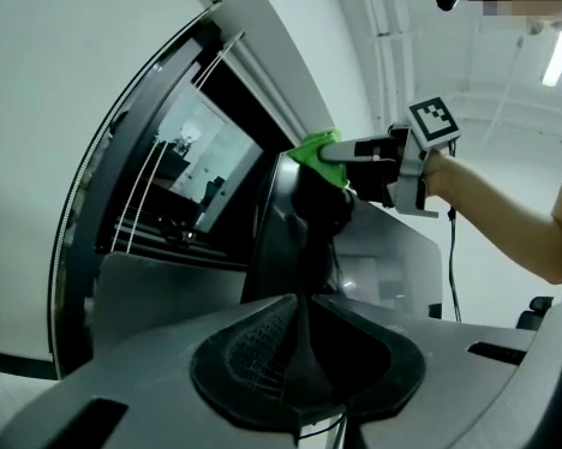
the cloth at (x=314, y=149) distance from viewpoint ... 251 mm
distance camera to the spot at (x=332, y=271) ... 232 mm
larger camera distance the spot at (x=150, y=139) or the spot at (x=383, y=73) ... the spot at (x=383, y=73)
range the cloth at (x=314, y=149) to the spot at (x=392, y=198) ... 132 mm
